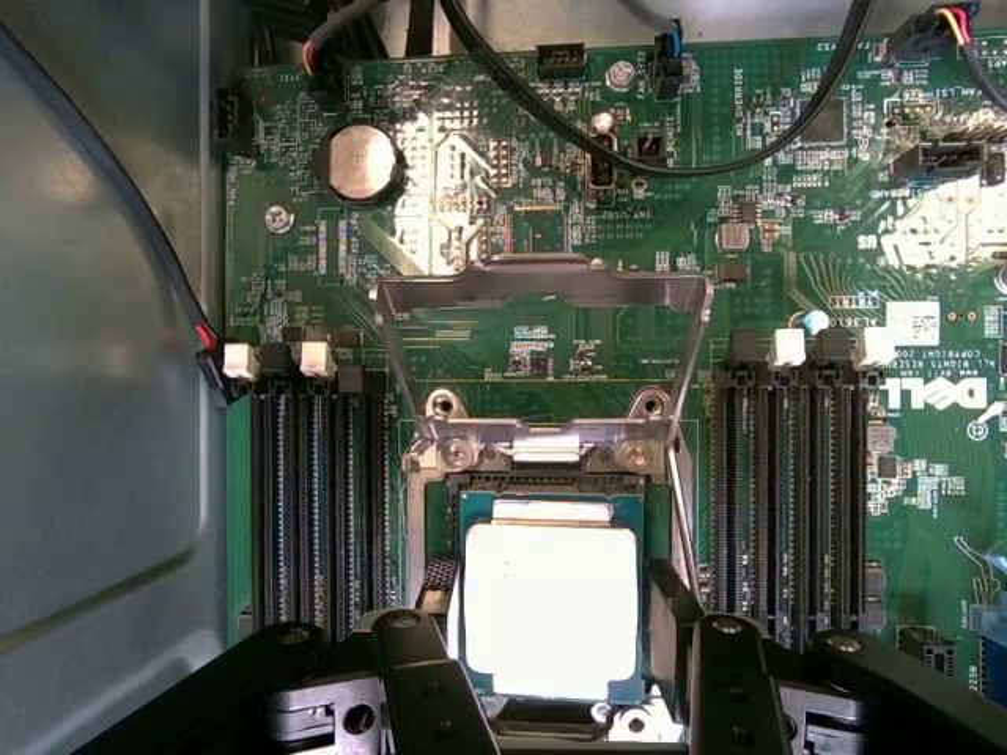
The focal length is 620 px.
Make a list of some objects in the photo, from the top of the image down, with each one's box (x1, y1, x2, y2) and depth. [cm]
1. black cable: [0, 22, 219, 343]; 12.9 cm
2. green motherboard: [227, 39, 1007, 689]; 16.1 cm
3. metal CPU socket bracket: [371, 253, 713, 602]; 16.3 cm
4. black RAM slot: [711, 373, 736, 612]; 16.1 cm
5. black RAM slot: [845, 382, 869, 629]; 15.7 cm
6. black RAM slot: [790, 385, 815, 648]; 15.8 cm
7. black RAM slot: [751, 385, 779, 637]; 15.9 cm
8. black RAM slot: [831, 385, 854, 628]; 15.7 cm
9. black RAM slot: [329, 395, 356, 642]; 16.9 cm
10. black RAM slot: [365, 395, 390, 610]; 16.9 cm
11. black RAM slot: [250, 396, 278, 629]; 17.4 cm

